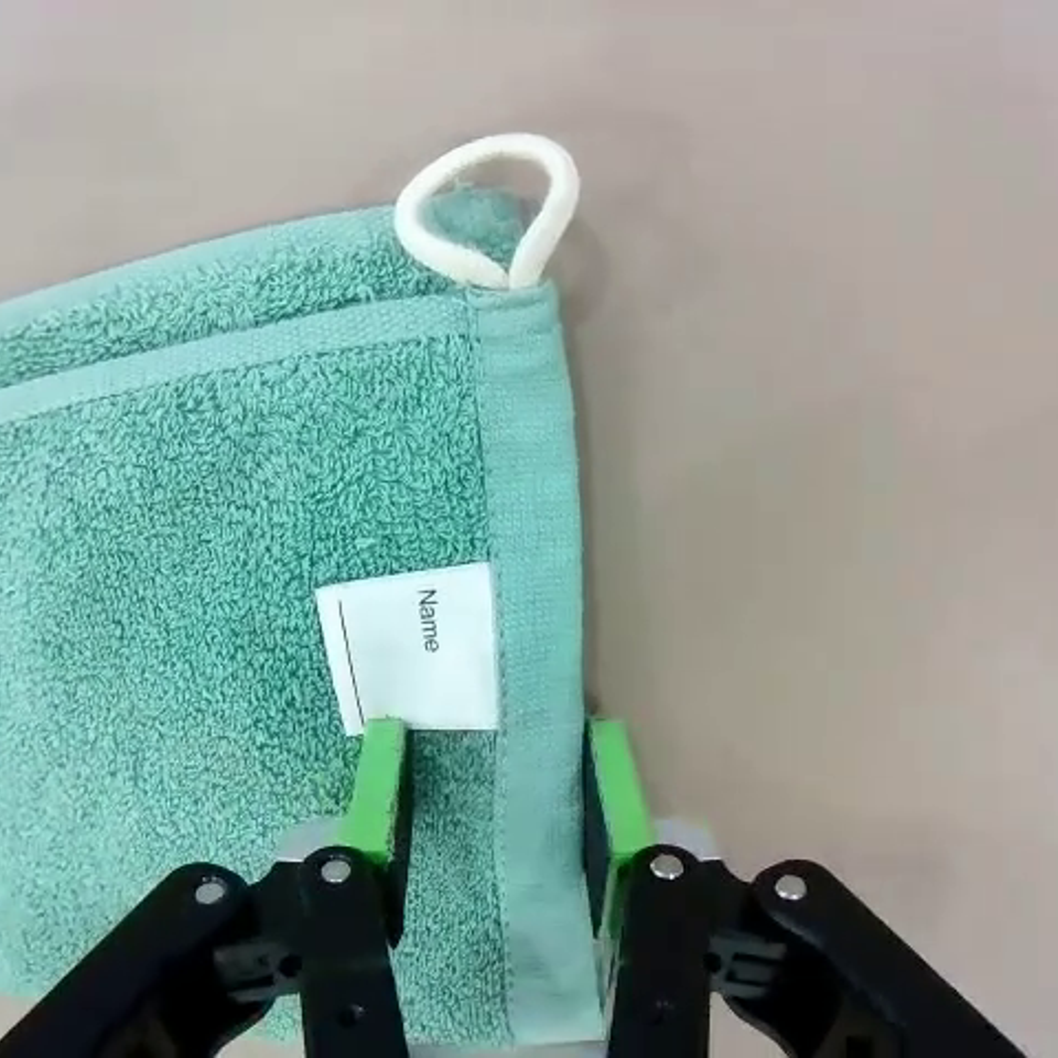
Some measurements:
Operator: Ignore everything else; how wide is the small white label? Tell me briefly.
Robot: About 31 mm, judging by the image.
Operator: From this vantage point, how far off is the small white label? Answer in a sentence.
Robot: It's roughly 144 mm from the lens.
